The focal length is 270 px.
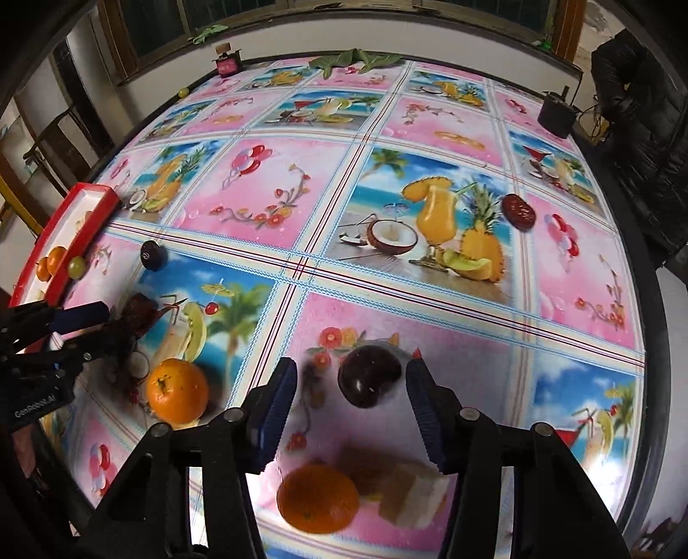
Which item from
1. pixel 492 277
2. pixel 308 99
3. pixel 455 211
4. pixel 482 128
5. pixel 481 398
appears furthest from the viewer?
pixel 308 99

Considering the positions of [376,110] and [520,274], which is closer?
[520,274]

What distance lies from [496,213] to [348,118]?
18.6 centimetres

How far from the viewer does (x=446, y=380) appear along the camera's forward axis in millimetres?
130

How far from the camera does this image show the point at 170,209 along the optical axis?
7.77 inches

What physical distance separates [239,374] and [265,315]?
3.8 centimetres

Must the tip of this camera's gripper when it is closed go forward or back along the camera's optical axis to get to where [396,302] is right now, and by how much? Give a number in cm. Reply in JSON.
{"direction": "forward", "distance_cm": 2.1}

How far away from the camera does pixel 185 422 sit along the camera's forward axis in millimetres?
107

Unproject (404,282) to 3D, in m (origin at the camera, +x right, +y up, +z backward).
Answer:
(0.032, 0.008, -0.155)

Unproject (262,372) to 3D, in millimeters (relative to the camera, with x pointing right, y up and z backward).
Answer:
(-48, -42, -135)

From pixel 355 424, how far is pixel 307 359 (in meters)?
0.043

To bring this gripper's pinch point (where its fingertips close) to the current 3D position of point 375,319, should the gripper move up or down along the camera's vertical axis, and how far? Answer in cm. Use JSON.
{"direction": "up", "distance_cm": 2.4}

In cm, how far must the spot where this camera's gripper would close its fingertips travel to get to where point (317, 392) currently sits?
2.3

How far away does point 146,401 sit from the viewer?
0.409 feet

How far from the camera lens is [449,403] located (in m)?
0.077

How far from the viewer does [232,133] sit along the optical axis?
248mm

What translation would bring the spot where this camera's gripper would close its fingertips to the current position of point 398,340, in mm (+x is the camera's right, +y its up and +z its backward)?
(25, 12, -11)

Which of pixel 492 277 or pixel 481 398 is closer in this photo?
pixel 481 398

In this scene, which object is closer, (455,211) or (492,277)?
(492,277)

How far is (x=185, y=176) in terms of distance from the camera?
0.715ft

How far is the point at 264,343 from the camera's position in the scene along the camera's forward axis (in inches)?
5.60

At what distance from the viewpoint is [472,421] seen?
0.066 metres

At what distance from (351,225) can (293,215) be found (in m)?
0.043

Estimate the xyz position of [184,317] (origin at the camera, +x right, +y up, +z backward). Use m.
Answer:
(-0.111, -0.015, -0.150)

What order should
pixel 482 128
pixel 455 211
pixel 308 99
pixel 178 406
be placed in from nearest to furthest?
pixel 178 406 → pixel 455 211 → pixel 482 128 → pixel 308 99

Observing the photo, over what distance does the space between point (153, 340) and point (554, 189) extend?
1.229 feet

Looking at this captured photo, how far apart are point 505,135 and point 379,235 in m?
0.238
